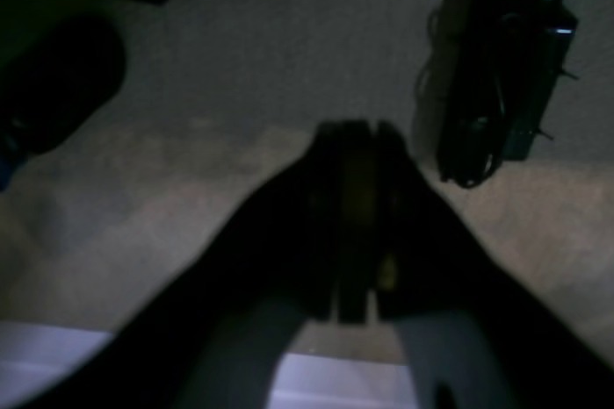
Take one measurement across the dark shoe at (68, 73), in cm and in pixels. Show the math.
Real span ≈ 20.3 cm
Opposite edges: (8, 128), (117, 29)
Span in pixels = √((117 - 8)² + (128 - 29)²) = 147 px
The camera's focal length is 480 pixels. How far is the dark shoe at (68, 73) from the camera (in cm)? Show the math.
Depth = focal length × real span / span in pixels = 480 × 20.3 / 147 = 66.3 cm
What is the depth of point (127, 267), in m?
0.982
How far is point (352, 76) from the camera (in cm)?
68.8
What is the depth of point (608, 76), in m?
0.714
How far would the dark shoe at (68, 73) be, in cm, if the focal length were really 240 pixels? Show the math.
Depth = focal length × real span / span in pixels = 240 × 20.3 / 147 = 33.1 cm
